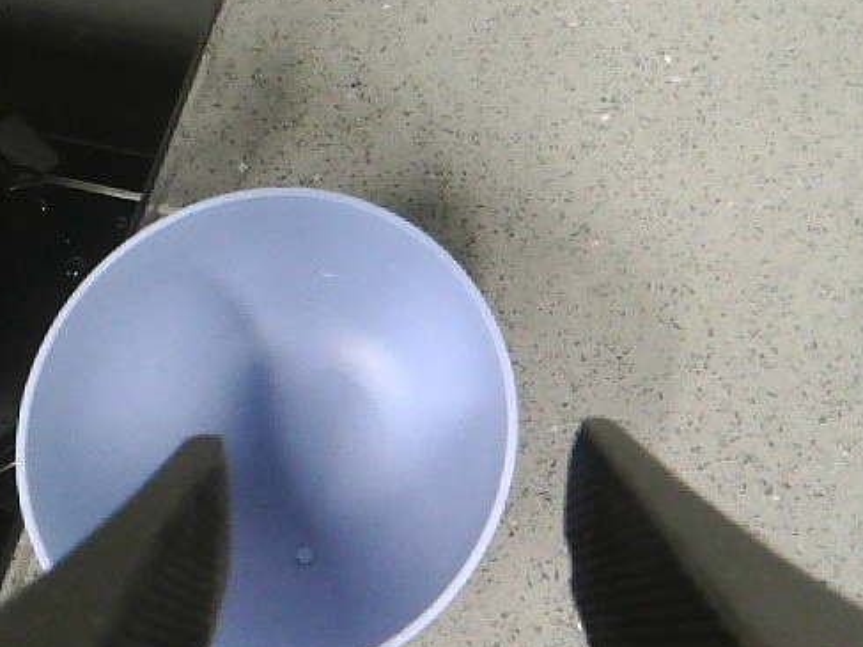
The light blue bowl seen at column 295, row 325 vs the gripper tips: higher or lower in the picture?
In the picture, the light blue bowl seen at column 295, row 325 appears higher than the gripper tips.
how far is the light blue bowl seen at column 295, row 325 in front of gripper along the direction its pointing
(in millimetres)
That'd be 198mm.
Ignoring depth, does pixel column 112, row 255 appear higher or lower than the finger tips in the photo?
Pixel column 112, row 255 is higher in the photo.
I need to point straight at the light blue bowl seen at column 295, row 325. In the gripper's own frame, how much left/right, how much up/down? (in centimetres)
Go 3.8cm left and 6.9cm down.
